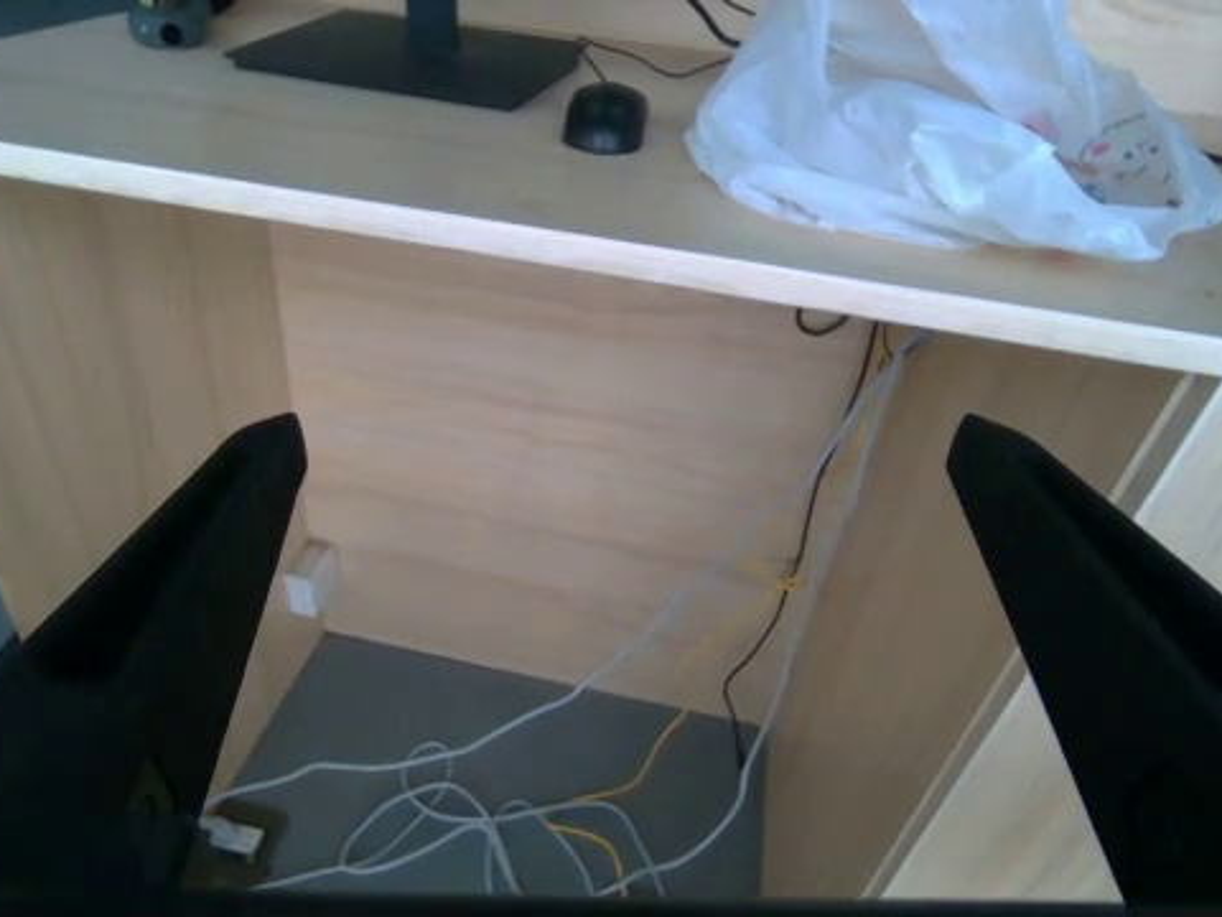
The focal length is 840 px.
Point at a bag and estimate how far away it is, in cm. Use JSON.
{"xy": [915, 118], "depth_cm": 36.9}
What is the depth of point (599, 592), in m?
1.185
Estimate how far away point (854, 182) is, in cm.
41.6
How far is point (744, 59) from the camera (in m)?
0.499
